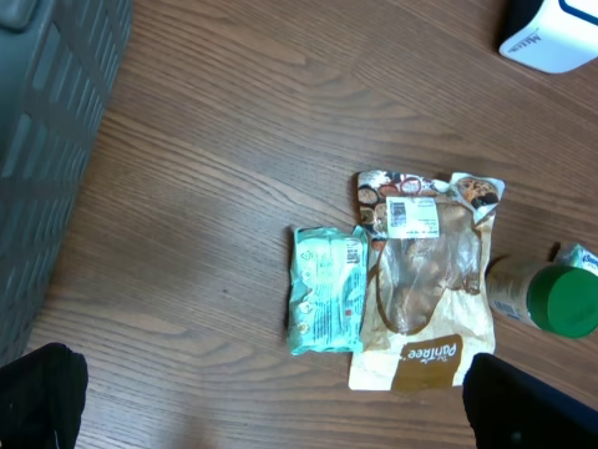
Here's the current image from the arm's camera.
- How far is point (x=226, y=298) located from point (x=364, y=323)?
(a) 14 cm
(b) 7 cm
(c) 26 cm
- (a) 14 cm
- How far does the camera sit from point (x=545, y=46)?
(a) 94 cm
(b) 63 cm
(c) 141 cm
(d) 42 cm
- (d) 42 cm
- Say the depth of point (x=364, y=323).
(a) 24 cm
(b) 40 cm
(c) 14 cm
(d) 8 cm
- (b) 40 cm
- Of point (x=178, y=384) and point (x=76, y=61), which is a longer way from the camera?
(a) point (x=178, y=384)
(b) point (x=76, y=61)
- (a) point (x=178, y=384)
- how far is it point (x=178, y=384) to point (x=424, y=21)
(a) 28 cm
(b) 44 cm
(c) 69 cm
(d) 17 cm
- (b) 44 cm
